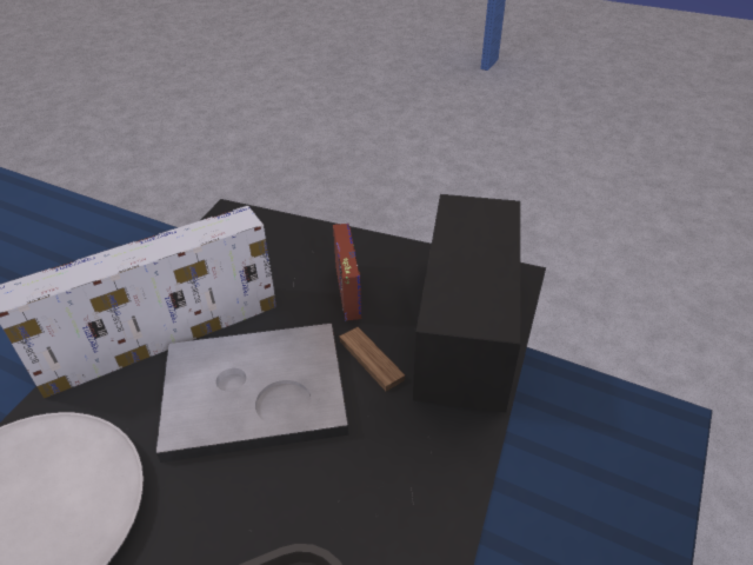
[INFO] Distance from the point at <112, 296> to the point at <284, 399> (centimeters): 17 centimetres
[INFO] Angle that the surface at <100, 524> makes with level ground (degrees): 0 deg
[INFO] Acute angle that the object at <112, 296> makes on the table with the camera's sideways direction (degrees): 31 deg
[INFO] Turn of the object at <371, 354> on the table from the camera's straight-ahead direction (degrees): 35 deg
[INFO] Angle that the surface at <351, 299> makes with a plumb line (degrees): 0 deg
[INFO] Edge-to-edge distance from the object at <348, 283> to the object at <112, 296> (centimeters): 7 centimetres
